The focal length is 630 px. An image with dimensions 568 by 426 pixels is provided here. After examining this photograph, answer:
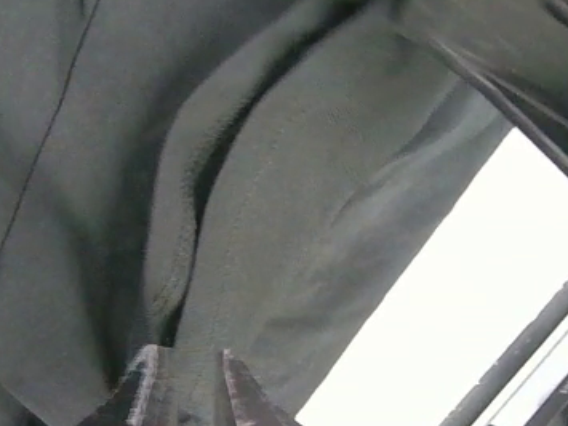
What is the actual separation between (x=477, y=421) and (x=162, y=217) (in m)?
0.232

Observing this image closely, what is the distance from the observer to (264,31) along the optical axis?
183 mm

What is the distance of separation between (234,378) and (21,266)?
7.8cm

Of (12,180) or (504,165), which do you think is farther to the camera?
(504,165)

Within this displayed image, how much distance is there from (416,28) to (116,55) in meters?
0.078

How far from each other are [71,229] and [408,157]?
124mm

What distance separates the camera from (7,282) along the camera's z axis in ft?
0.518

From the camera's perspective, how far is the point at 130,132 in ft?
0.581

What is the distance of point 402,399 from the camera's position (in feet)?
0.927

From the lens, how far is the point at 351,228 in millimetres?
233

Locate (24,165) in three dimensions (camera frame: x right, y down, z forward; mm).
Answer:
(-69, -13, 162)

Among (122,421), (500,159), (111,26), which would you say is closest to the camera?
(122,421)

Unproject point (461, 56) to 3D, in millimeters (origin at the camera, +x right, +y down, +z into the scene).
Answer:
(41, -36, 160)

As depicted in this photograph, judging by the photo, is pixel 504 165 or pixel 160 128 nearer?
pixel 160 128

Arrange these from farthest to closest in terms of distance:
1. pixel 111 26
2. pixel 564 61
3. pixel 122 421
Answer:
pixel 111 26 > pixel 564 61 > pixel 122 421

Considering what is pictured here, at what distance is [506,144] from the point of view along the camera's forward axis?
0.965 ft

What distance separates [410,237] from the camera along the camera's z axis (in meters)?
0.254

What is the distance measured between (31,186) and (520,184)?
22.6cm

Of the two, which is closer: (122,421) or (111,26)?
(122,421)

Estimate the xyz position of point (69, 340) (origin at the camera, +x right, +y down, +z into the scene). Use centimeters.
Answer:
(-5.9, 3.5, 16.5)

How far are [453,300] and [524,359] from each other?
7.6cm

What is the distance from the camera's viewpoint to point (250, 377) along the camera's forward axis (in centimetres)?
11.7

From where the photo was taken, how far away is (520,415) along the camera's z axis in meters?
0.334
